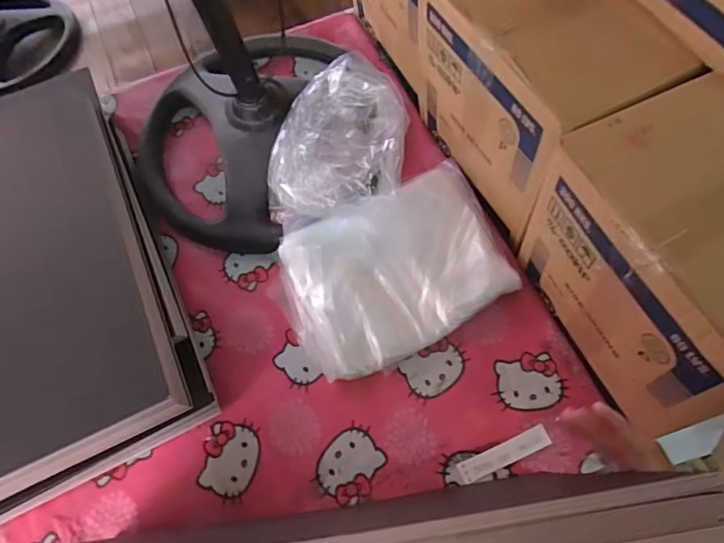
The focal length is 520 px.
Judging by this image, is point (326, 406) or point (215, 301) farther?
point (215, 301)

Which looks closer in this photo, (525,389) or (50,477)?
(50,477)

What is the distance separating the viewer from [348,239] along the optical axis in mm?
730

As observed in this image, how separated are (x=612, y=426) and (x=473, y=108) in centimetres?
43.9

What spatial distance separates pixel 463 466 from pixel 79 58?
144.1 cm

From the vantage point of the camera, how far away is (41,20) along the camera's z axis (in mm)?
1458

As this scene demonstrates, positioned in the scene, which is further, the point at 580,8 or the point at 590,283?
the point at 580,8

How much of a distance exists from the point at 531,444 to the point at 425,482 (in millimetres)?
135

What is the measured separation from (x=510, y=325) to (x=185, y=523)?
18.26 inches

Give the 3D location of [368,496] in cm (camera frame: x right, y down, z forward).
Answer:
(0.8, 26.6, 61.2)

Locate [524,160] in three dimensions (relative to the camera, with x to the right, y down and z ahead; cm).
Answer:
(19.1, -13.0, 59.3)

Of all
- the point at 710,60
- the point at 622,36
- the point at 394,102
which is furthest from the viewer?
the point at 394,102

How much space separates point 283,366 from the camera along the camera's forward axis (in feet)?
2.260

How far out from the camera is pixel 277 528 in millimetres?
609

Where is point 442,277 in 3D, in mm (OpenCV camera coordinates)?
(109, 8, 691)

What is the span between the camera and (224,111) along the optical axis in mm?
774

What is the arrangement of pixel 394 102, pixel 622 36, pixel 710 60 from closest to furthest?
pixel 710 60 < pixel 622 36 < pixel 394 102

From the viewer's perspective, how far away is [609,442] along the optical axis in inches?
13.53

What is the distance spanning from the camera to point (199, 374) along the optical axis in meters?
0.655

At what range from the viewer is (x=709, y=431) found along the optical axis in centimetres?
91.8

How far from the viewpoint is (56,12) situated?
147.1 cm

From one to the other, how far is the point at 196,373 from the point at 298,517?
211 mm

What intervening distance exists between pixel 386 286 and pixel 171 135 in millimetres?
450
